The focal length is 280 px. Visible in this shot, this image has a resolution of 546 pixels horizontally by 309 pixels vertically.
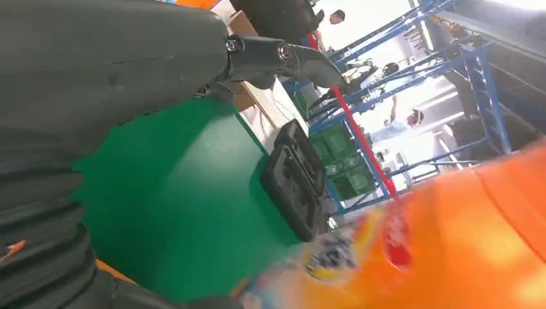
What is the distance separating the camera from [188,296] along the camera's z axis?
0.389m

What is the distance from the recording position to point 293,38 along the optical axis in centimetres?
223.0

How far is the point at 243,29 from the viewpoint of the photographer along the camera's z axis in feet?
2.707

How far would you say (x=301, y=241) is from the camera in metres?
0.796

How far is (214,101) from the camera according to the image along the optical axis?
707 millimetres
